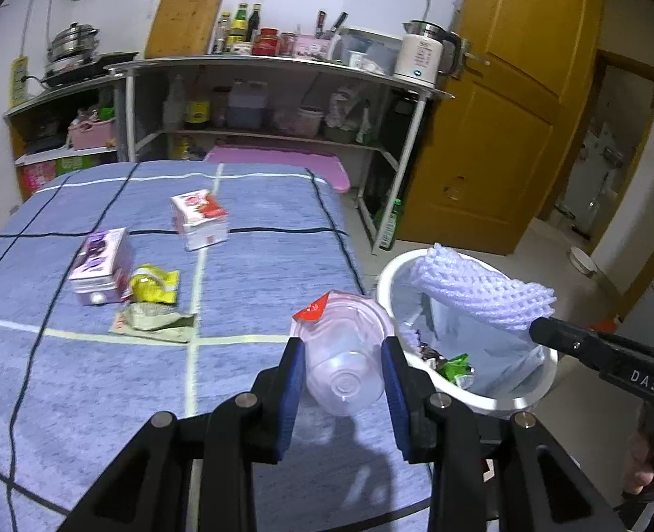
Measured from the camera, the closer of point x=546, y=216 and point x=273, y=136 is point x=273, y=136.
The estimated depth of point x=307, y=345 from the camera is 12cm.
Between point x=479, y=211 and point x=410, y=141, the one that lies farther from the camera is point x=479, y=211.
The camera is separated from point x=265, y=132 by 109cm.
